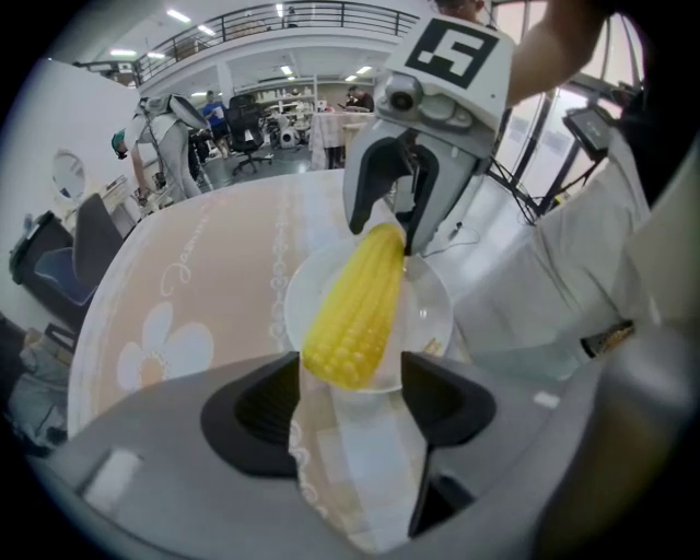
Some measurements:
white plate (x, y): <432, 312>
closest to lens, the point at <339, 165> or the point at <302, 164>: The point at <339, 165>.
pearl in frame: No.
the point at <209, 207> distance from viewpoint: 0.26 meters.
